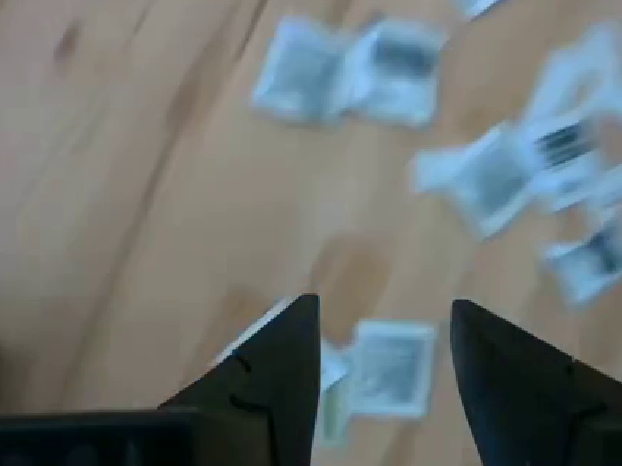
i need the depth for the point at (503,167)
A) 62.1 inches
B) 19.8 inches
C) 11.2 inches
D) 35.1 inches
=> C
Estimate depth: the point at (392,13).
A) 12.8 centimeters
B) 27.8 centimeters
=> B
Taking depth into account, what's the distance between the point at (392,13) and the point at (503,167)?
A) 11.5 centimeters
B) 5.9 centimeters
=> A
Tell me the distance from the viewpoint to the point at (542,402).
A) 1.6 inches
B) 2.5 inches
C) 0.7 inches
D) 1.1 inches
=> B
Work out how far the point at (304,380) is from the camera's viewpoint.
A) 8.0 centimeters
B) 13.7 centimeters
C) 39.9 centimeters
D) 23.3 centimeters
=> A
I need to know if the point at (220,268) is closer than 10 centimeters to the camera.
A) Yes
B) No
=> B
